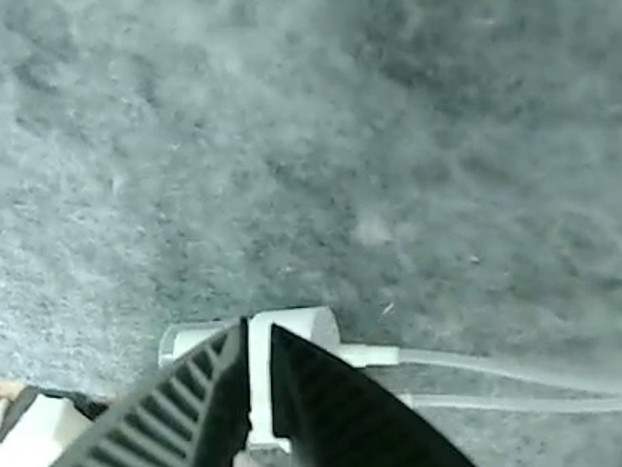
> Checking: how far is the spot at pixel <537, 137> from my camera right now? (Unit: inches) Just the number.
5.2
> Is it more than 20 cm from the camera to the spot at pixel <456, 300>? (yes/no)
no
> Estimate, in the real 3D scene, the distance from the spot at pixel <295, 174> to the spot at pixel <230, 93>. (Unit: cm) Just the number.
2.1
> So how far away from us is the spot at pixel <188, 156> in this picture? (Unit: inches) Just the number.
6.0
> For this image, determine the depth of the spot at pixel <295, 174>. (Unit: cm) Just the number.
15.0
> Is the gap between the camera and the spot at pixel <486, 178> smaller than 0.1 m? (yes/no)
no
